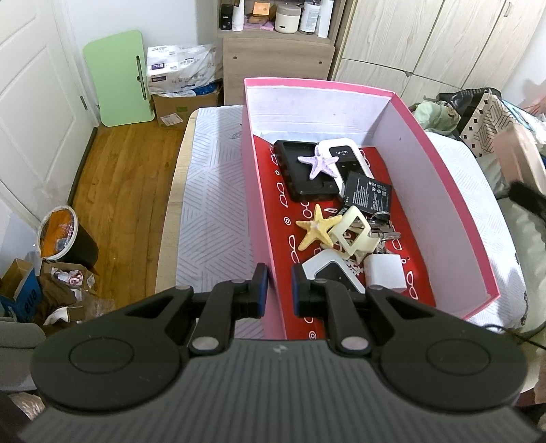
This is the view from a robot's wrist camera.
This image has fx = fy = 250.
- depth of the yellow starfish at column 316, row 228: 265 mm.
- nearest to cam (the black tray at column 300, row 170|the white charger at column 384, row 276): The white charger.
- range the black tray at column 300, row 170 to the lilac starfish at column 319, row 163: 26 mm.
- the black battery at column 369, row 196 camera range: 308 mm.
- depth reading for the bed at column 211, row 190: 316 mm.
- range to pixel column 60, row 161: 906 mm.
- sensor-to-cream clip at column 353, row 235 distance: 283 mm.
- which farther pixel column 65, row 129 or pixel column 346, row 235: Pixel column 65, row 129.
